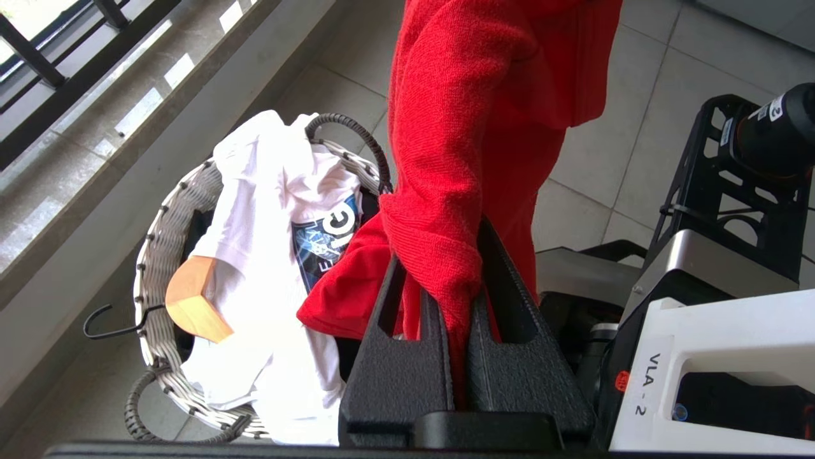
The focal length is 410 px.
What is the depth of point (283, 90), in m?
0.998
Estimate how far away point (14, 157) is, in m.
0.567
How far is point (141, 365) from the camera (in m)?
0.773
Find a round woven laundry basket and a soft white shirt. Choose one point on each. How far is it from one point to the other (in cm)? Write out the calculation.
Round woven laundry basket: at (160, 255), depth ≈ 54.1 cm
Soft white shirt: at (267, 210), depth ≈ 54.9 cm
Difference in the image plane ≈ 15.2 cm
Depth difference = 54.9 − 54.1 = 0.8 cm
Total distance = √(difference in the image plane² + depth difference²) = √(15.2² + 0.8²) = 15.2 cm
